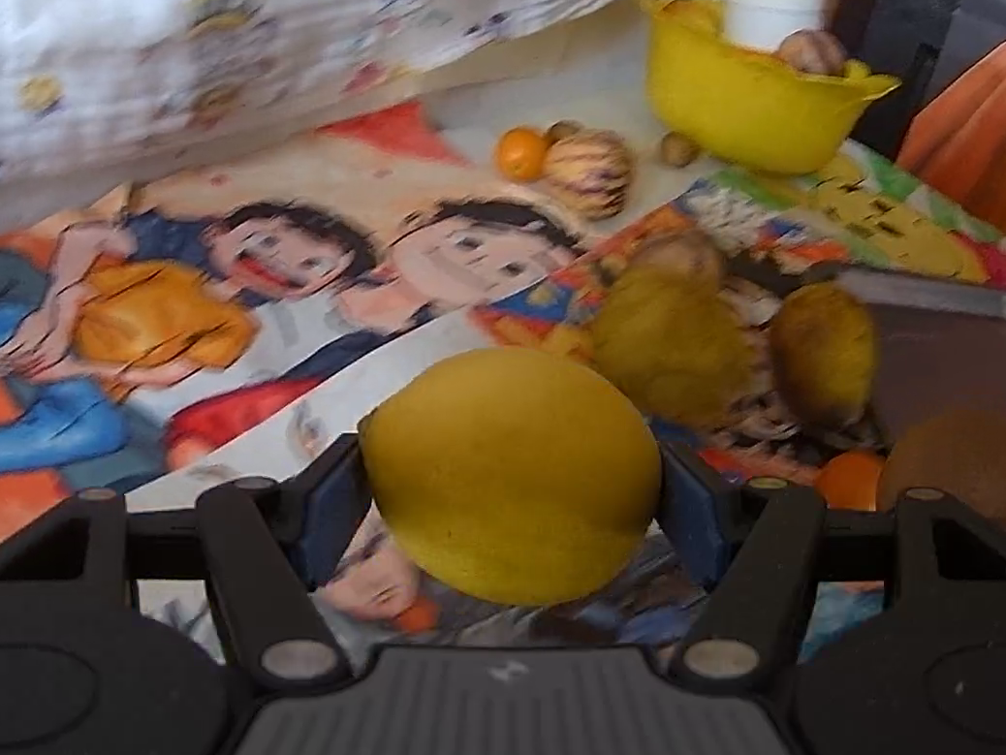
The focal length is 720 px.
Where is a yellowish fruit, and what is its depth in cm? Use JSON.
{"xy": [512, 467], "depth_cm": 12.8}
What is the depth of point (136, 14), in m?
0.223
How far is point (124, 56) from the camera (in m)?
0.229
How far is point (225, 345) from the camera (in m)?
0.254
